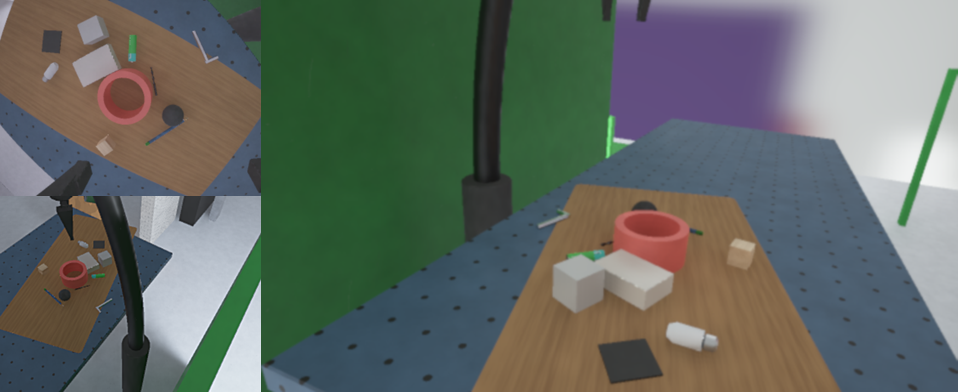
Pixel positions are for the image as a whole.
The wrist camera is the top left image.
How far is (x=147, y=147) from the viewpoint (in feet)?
1.397

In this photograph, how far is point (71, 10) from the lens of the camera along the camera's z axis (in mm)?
380

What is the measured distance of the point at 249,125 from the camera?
372mm

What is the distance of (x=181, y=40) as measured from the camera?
35.8cm

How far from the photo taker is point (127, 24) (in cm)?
36.9

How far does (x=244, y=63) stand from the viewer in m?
0.345

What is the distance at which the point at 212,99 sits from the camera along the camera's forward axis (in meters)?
0.374

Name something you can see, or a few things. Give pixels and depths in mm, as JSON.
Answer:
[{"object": "cube", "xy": [92, 30], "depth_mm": 343}, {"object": "pencil", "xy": [163, 133], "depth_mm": 404}, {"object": "battery", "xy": [132, 48], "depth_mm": 364}, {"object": "box", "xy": [96, 65], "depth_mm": 372}, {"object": "ball", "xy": [172, 115], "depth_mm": 354}, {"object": "hex key", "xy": [203, 50], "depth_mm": 348}]
